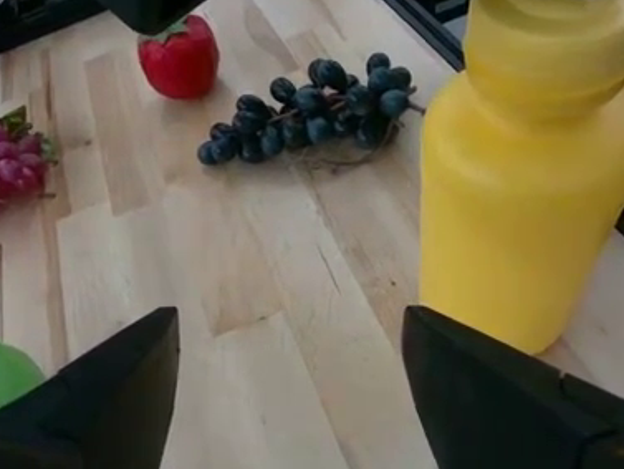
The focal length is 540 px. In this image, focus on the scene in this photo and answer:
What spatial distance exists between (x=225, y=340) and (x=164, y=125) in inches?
8.12

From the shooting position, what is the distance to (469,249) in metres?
0.215

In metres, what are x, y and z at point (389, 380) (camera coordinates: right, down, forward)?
(0.038, 0.074, 0.279)

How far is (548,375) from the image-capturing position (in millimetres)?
80

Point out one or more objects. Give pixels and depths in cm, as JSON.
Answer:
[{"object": "yellow squeeze bottle", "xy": [530, 178], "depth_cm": 18.1}, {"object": "red fruit", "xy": [177, 55], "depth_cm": 39.7}]

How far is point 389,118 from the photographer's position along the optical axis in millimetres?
359

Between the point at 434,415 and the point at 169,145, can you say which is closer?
the point at 434,415

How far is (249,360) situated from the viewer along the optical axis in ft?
0.969

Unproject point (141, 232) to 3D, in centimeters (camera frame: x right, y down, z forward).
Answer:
(-11.9, -0.1, 36.1)

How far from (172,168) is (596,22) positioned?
30.6cm

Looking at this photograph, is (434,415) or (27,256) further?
(27,256)

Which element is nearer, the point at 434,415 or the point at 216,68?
the point at 434,415

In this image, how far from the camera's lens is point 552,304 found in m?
0.236

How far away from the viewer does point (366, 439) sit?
0.263 meters

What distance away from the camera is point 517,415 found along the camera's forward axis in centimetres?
7.4

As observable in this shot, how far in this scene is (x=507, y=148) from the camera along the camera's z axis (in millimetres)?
180

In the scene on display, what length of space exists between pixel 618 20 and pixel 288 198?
0.238 meters

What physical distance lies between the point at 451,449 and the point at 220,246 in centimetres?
26.9
